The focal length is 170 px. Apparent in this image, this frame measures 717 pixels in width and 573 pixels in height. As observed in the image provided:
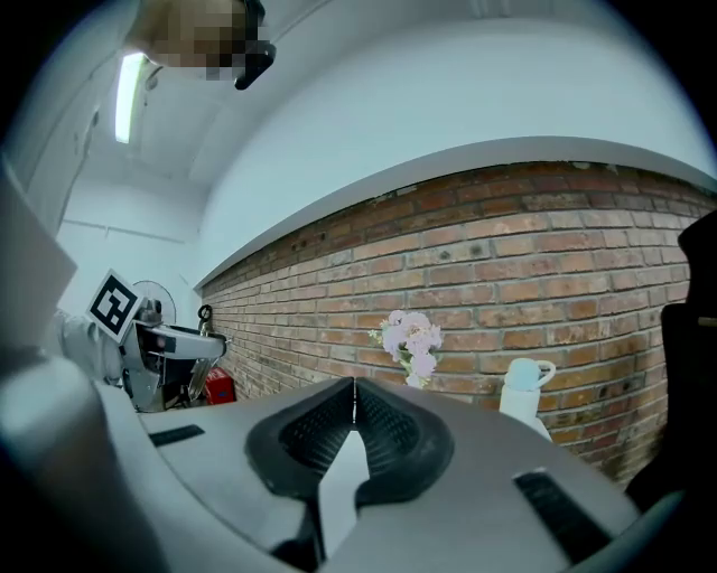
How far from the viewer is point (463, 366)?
1.232 feet

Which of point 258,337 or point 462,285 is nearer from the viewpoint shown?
point 462,285

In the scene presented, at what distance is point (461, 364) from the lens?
14.91 inches

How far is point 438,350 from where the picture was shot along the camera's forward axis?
415mm

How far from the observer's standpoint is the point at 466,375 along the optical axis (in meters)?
0.367

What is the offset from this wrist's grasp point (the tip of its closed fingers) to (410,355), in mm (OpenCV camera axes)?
(102, 65, 185)

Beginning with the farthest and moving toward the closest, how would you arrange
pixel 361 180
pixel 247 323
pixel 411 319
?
1. pixel 247 323
2. pixel 361 180
3. pixel 411 319

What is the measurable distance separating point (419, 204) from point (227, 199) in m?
1.385

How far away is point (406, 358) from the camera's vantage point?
0.296 m

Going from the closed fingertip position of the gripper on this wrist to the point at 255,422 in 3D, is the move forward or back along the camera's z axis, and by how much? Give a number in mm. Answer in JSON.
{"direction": "back", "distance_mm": 55}

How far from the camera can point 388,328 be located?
0.351 m

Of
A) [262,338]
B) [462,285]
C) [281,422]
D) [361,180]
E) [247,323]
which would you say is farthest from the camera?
[247,323]

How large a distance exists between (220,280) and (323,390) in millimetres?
1917

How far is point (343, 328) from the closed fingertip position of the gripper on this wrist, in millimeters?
483

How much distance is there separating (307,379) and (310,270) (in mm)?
466

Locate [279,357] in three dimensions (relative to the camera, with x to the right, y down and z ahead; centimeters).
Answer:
(-39.2, 33.1, 76.9)

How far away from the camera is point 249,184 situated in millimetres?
833

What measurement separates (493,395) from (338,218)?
76.1cm

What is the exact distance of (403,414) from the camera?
6.4cm

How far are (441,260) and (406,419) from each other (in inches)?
17.45

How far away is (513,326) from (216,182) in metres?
2.325

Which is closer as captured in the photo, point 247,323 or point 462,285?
point 462,285

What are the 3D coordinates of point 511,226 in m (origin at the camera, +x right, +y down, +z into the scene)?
(0.394, -0.166, 0.333)

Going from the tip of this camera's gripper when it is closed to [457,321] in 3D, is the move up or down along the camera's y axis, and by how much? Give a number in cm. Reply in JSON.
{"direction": "down", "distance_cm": 2.6}

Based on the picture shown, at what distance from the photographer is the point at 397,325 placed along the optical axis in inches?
13.94

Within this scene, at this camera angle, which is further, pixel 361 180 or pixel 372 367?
pixel 372 367

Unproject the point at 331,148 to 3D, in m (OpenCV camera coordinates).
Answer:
(-0.098, -0.516, 0.501)
